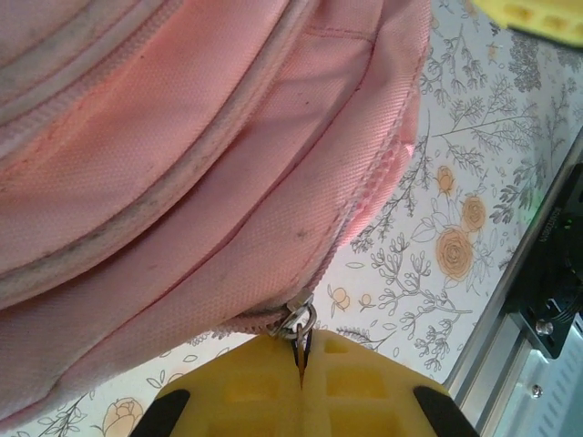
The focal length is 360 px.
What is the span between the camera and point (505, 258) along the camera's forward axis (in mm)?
292

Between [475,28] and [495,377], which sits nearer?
[495,377]

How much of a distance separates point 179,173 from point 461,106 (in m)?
0.270

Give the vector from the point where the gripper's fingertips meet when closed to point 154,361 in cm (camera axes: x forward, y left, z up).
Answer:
(7.1, 6.7, -3.3)

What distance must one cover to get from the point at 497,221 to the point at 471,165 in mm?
53

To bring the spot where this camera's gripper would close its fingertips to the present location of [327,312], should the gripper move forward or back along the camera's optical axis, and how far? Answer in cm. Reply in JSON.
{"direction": "forward", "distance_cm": 11.5}

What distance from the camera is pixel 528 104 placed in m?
0.337

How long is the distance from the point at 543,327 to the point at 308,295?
28.8 centimetres

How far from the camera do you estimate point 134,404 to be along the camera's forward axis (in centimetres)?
15.9

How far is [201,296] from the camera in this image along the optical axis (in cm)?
8.0

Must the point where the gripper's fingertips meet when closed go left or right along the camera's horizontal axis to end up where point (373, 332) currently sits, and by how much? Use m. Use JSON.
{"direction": "right", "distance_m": 0.048}

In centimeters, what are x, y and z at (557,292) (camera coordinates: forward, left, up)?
(29.9, -22.5, -6.3)

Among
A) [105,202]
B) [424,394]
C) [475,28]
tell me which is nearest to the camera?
[424,394]

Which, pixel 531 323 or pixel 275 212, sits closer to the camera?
pixel 275 212

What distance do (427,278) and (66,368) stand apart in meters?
0.223

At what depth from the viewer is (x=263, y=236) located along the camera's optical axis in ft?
0.281

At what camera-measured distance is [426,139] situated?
0.266 meters

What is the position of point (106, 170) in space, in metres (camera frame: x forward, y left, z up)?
(0.088, 0.047, 0.012)

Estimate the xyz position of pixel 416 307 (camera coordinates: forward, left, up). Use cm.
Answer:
(24.2, -8.3, -6.0)

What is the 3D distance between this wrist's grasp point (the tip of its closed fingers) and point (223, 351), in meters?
0.099

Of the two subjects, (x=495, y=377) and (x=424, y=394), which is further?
(x=495, y=377)

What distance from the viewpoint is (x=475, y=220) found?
0.922 ft

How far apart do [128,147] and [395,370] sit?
0.266 feet

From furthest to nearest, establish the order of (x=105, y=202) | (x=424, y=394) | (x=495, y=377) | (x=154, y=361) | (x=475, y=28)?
(x=475, y=28)
(x=495, y=377)
(x=154, y=361)
(x=105, y=202)
(x=424, y=394)

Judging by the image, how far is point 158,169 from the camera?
0.303 feet

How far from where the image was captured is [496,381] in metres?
0.270
